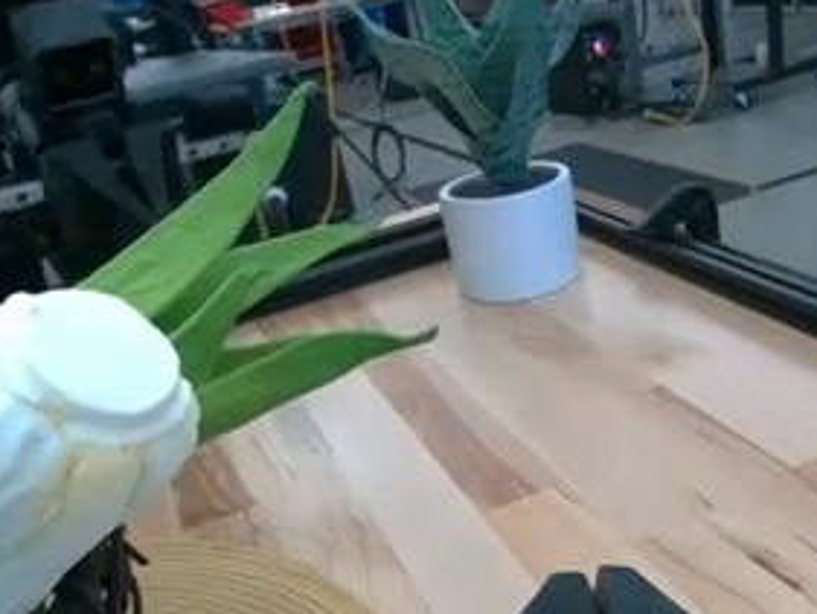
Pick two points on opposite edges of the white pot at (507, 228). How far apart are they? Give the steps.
Physical span ≈ 9.3 cm
Opposite edges: (448, 245), (573, 221)
Apparent span = √((573 − 448)² + (245 − 221)²) = 127 px
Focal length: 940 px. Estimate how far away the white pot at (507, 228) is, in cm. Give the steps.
Distance = focal length × physical span ÷ apparent span = 940 × 9.3 ÷ 127 = 68.8 cm
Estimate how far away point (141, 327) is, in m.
0.19
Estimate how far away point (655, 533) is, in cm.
40.5
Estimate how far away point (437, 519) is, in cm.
44.7
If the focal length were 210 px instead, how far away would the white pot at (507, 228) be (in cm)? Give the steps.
Distance = focal length × physical span ÷ apparent span = 210 × 9.3 ÷ 127 = 15.4 cm
